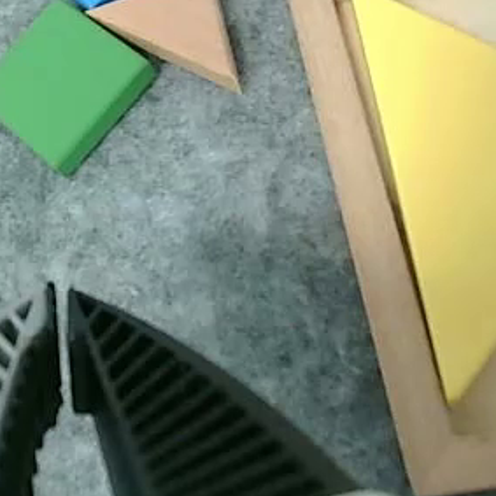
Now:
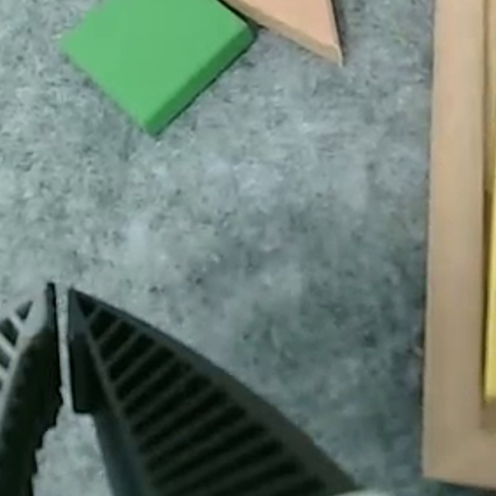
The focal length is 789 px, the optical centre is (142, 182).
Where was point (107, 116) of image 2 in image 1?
[23, 160]
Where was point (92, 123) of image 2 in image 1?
[8, 169]
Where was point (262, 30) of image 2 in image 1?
[164, 65]
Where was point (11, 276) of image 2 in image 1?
out of view
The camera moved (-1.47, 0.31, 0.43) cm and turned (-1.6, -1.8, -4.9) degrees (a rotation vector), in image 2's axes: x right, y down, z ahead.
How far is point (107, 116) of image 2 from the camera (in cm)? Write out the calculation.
In image 1: (23, 160)
Lens distortion: small
Without the rotation = (23, 160) rotated by (1.6, 1.8, 4.9) degrees = (51, 129)
Disparity in x = 51 - 107 = -56 px
Pixels from centre = 51 - 142 = -91 px
Depth = (focal length * move right - pixels from centre * move ahead) / disparity = (789 * (-1.47) - (-91) * 0.43) / (-56) = (-1159.83 - (-39.13)) / (-56) = -1120.7 / (-56) = 20.0 cm
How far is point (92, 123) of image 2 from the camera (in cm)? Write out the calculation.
In image 1: (8, 169)
Lens distortion: small
Without the rotation = (8, 169) rotated by (1.6, 1.8, 4.9) degrees = (36, 137)
Disparity in x = 36 - 92 = -56 px
Pixels from centre = 36 - 142 = -106 px
Depth = (focal length * move right - pixels from centre * move ahead) / disparity = (789 * (-1.47) - (-106) * 0.43) / (-56) = (-1159.83 - (-45.58)) / (-56) = -1114.25 / (-56) = 19.9 cm
